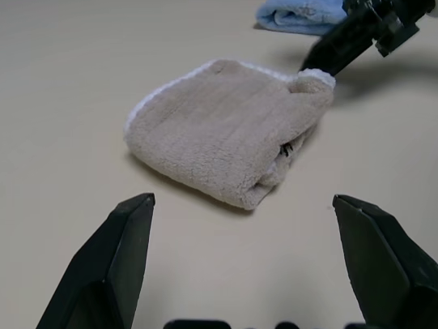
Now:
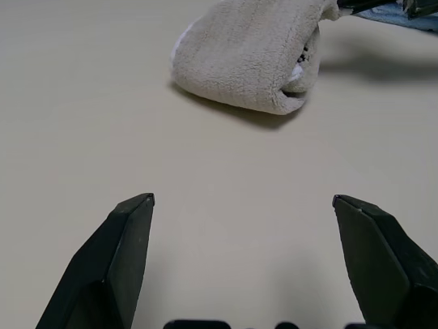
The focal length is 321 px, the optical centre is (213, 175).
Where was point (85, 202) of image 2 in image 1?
[13, 295]
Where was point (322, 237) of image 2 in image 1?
[257, 272]
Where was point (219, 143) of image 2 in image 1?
hidden
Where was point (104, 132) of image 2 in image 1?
[26, 209]
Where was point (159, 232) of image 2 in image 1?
hidden
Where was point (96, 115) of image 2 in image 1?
[15, 192]
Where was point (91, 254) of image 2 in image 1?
on the gripper
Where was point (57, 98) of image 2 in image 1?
out of view
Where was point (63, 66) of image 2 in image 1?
out of view
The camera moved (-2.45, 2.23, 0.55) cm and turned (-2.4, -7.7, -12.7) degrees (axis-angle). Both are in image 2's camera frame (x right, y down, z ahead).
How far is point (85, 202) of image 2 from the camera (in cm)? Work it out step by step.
Match in image 1: (13, 295)
Lens distortion: small
Corrected for the turn = (13, 295) rotated by (2.4, 7.7, 12.7) degrees = (52, 234)
Shift in x = 52 − 85 = -33 px
Pixels from centre = 52 − 213 = -161 px
Depth = (focal length × move right − pixels from centre × move ahead) ÷ shift = (321 × (-2.45) − (-161) × 0.55) ÷ (-33) = (-786.45 − (-88.55)) ÷ (-33) = -697.9 ÷ (-33) = 21.1 cm
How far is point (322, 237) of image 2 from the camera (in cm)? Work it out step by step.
Match in image 1: (257, 272)
Lens distortion: small
Corrected for the turn = (257, 272) rotated by (2.4, 7.7, 12.7) degrees = (279, 272)
Shift in x = 279 − 322 = -43 px
Pixels from centre = 279 − 213 = 66 px
Depth = (focal length × move right − pixels from centre × move ahead) ÷ shift = (321 × (-2.45) − 66 × 0.55) ÷ (-43) = (-786.45 − 36.3) ÷ (-43) = -822.75 ÷ (-43) = 19.1 cm
